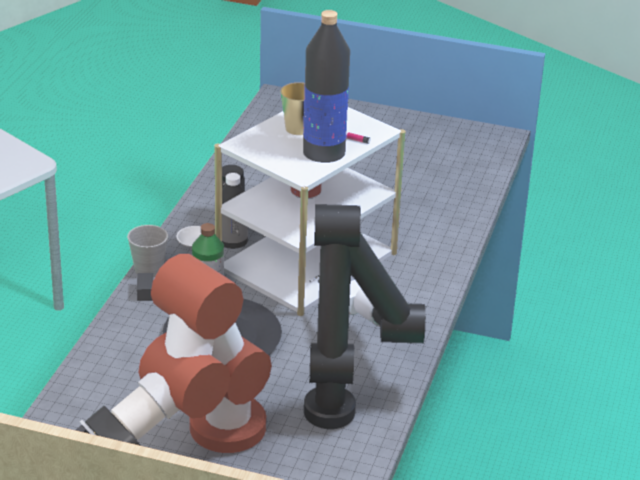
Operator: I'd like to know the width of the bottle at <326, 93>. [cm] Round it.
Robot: 8cm
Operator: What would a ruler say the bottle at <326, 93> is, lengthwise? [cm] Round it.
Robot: 32cm
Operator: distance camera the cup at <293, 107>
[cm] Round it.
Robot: 333cm
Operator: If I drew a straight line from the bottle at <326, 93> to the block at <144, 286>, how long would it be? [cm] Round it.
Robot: 57cm
